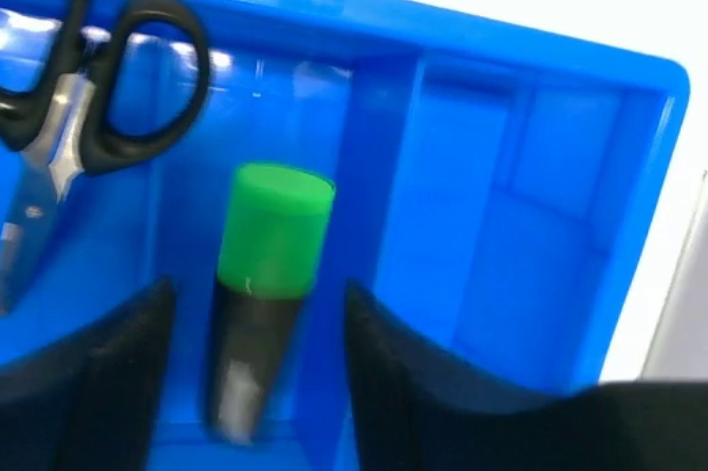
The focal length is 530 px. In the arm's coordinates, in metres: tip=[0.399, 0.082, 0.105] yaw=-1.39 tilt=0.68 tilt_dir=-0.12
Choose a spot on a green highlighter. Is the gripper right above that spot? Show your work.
Green highlighter: at (275, 216)
Going straight down, the gripper lands at: (245, 270)
Error right in the picture ≈ 0.009 m
Error up in the picture ≈ 0.018 m
Picture right, in the arm's axes = (cos(yaw), sin(yaw)) = (cos(-1.39), sin(-1.39)) = (0.180, -0.984)
Picture up, in the arm's axes = (-sin(yaw), cos(yaw)) = (0.984, 0.180)
Move = error right × picture right + error up × picture up = 0.009 × (0.180, -0.984) + 0.018 × (0.984, 0.180) = (0.019, -0.006) m
Goal = tip + move = (0.399, 0.082) + (0.019, -0.006) = (0.418, 0.076) m
Distance to move = √(0.019² + (-0.006)²) = 0.01992 m
Lined up (within 0.02 m)? 0.01992 < 0.02, so yes
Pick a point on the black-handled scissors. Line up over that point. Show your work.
Black-handled scissors: at (68, 73)
Going straight down, the gripper lands at: (245, 270)
Error right in the picture ≈ -0.046 m
Error up in the picture ≈ 0.058 m
Picture right, in the arm's axes = (cos(yaw), sin(yaw)) = (cos(-1.39), sin(-1.39)) = (0.180, -0.984)
Picture up, in the arm's axes = (-sin(yaw), cos(yaw)) = (0.984, 0.180)
Move = error right × picture right + error up × picture up = -0.046 × (0.180, -0.984) + 0.058 × (0.984, 0.180) = (0.049, 0.056) m
Goal = tip + move = (0.399, 0.082) + (0.049, 0.056) = (0.448, 0.138) m
Distance to move = √(0.049² + 0.056²) = 0.074 m
Lined up before the move (within 0.02 m)? 0.074 ≥ 0.02, so no
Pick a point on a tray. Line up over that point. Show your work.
Tray: at (522, 167)
Going straight down, the gripper lands at: (245, 270)
Error right in the picture ≈ 0.137 m
Error up in the picture ≈ 0.023 m
Picture right, in the arm's axes = (cos(yaw), sin(yaw)) = (cos(-1.39), sin(-1.39)) = (0.180, -0.984)
Picture up, in the arm's axes = (-sin(yaw), cos(yaw)) = (0.984, 0.180)
Move = error right × picture right + error up × picture up = 0.137 × (0.180, -0.984) + 0.023 × (0.984, 0.180) = (0.047, -0.131) m
Goal = tip + move = (0.399, 0.082) + (0.047, -0.131) = (0.446, -0.049) m
Distance to move = √(0.047² + (-0.131)²) = 0.139 m
Lined up before the move (within 0.02 m)? 0.139 ≥ 0.02, so no
